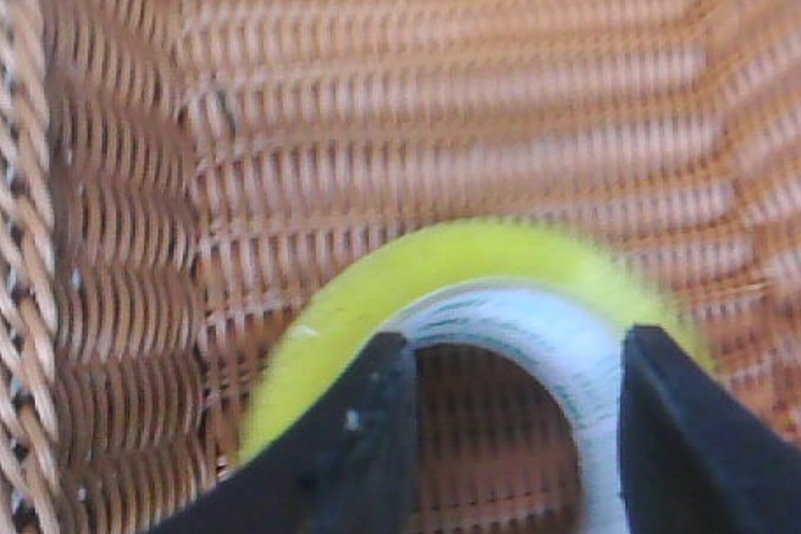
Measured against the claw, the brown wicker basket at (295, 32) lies left.
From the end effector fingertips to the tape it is 3.8 inches.
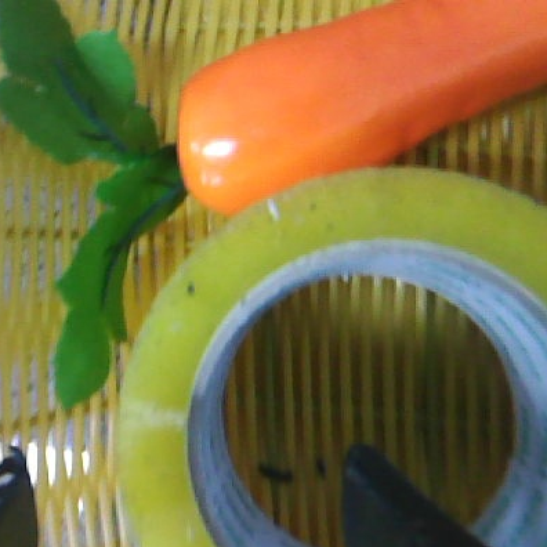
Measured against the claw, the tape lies right.
